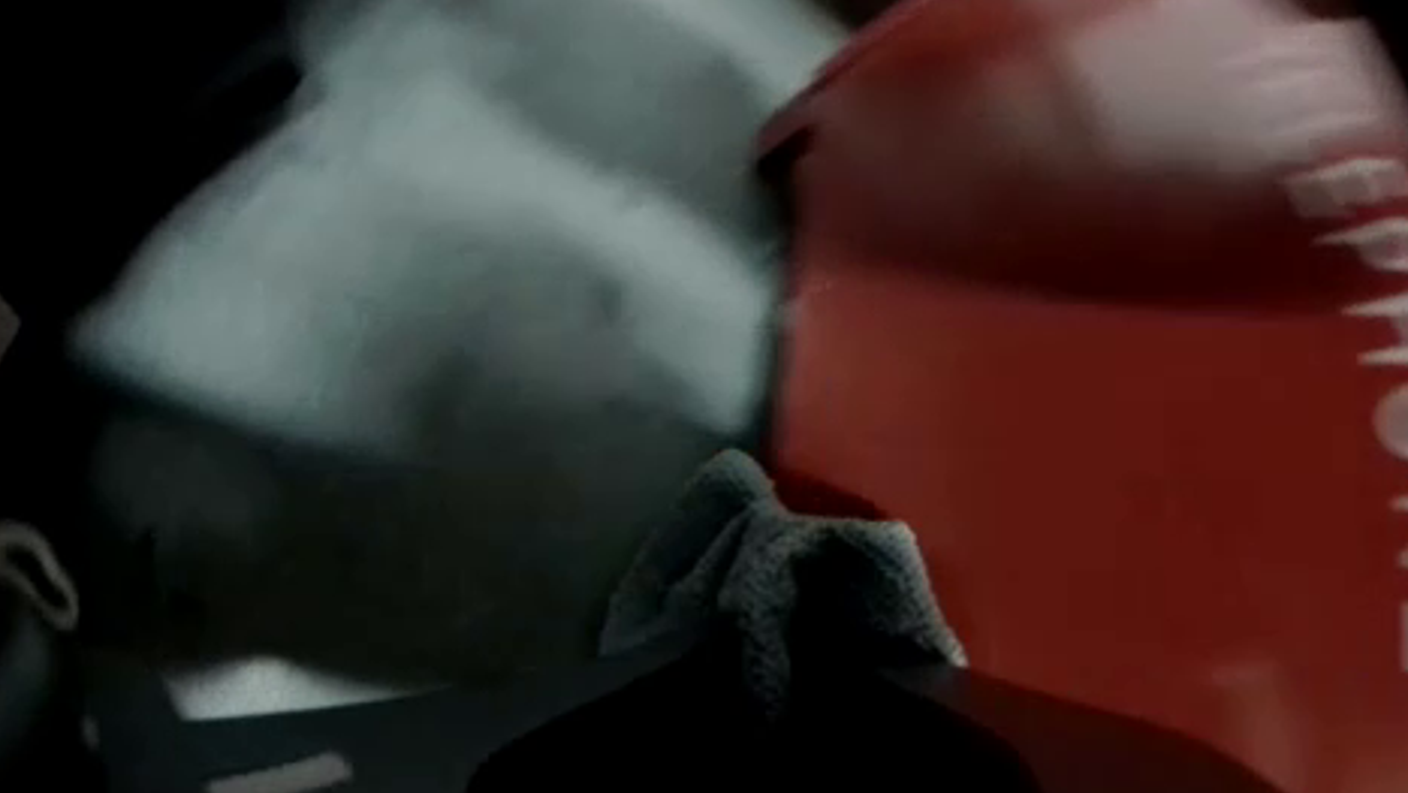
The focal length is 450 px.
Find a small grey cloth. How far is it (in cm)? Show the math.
Location: (842, 589)
Edge pixels: (763, 700), (824, 520)
Span in the image = sqrt((824 - 763)^2 + (700 - 520)^2) = 190 px
Actual span ≈ 4.3 cm
Depth = focal length * actual span / span in the image = 450 * 4.3 / 190 = 10.2 cm
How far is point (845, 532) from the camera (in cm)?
10.2
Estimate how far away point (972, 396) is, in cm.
9.9
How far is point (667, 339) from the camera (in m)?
0.165
